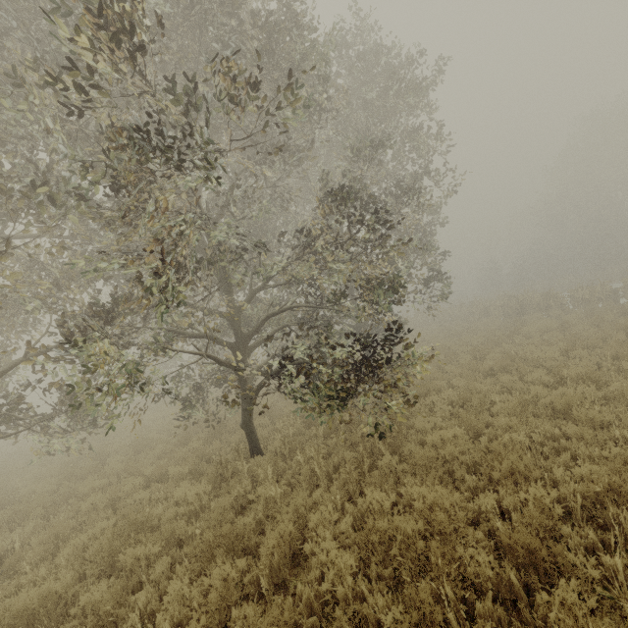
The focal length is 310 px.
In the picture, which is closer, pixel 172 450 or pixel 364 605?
pixel 364 605

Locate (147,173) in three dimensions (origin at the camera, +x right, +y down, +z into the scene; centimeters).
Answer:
(-226, -191, 426)

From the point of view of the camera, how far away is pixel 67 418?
8586 millimetres

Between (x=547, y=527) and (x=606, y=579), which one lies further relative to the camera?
(x=547, y=527)

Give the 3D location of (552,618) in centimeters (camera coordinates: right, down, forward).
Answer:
(216, 276, 284)

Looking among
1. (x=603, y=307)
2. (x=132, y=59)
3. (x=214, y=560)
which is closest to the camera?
(x=132, y=59)

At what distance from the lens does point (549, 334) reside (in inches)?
542

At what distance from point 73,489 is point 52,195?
886 cm

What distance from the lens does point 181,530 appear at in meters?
5.73

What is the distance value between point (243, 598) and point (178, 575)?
1.18m

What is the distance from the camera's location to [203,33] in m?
7.02

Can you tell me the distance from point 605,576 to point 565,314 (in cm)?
1939

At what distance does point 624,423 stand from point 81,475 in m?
14.2

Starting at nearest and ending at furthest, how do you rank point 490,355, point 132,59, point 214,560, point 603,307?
point 132,59 < point 214,560 < point 490,355 < point 603,307

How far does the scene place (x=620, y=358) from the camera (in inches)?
346

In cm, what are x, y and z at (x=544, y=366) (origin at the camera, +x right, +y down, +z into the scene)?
(752, 171, 1026)

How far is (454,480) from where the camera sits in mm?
5895

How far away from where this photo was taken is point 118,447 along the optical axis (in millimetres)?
12461

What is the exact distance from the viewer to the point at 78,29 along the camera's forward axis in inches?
116

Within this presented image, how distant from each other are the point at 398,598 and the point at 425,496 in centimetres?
141

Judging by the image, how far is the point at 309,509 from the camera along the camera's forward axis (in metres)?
5.88

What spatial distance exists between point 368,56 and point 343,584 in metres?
14.6

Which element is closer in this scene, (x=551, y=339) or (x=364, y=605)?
(x=364, y=605)
